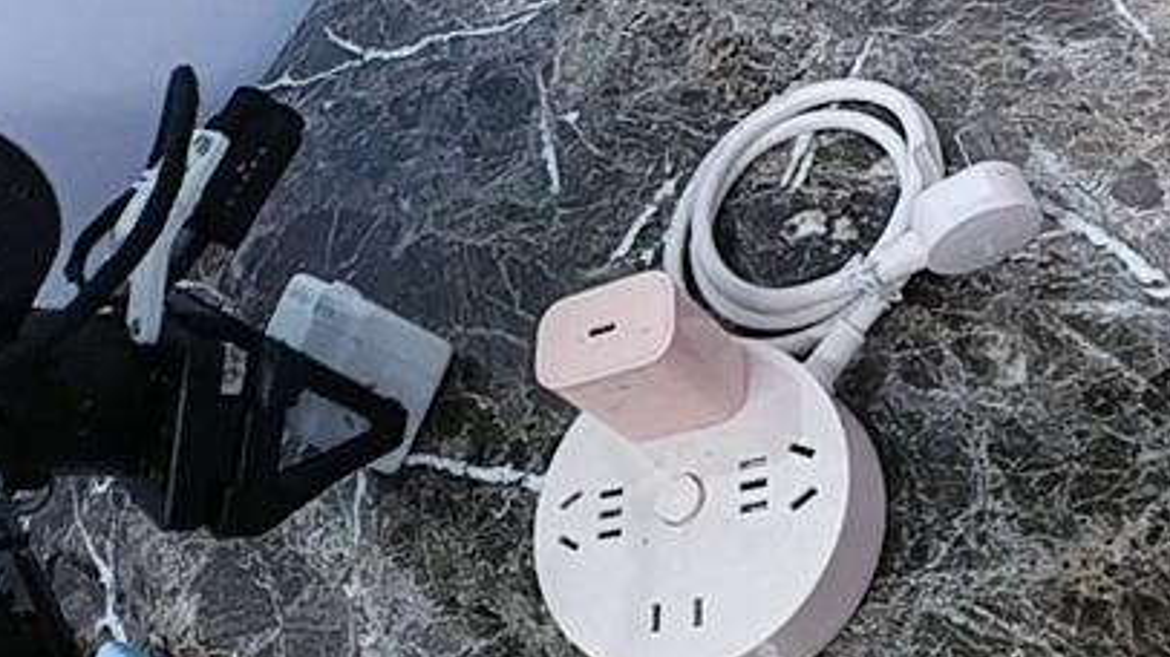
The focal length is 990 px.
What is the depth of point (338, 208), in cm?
51.9
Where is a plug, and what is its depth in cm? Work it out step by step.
Position in the image: (626, 347)
Edge pixels: (544, 383), (731, 336)
Span in the image = √((731 − 544)² + (383 − 336)²) = 193 px
Actual span ≈ 5.1 cm
Distance from the camera = focal length × actual span ÷ span in the image = 990 × 5.1 ÷ 193 = 26.2 cm
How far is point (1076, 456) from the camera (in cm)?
23.3
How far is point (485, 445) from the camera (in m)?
0.367
